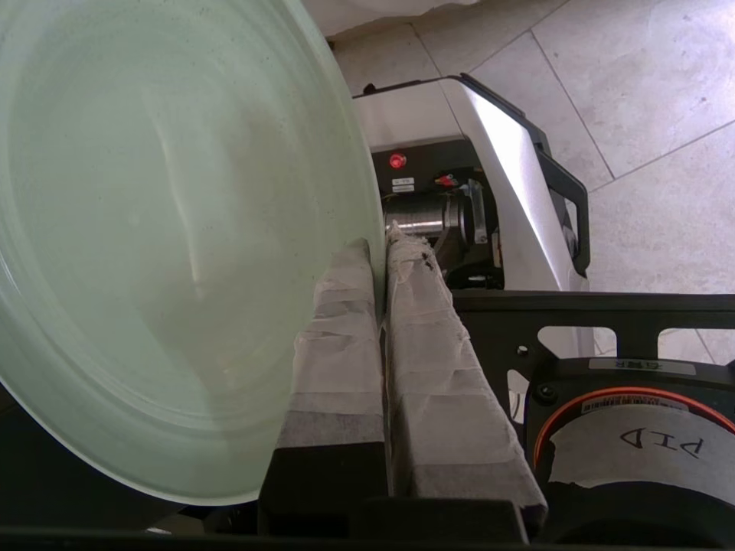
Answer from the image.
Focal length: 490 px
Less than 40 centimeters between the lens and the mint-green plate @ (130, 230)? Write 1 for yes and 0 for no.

1

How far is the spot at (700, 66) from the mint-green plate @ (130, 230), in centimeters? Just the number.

100

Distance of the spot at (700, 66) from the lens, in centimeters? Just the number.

86

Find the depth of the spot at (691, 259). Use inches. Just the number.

39

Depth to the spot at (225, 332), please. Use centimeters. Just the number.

20

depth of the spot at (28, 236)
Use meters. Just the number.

0.20

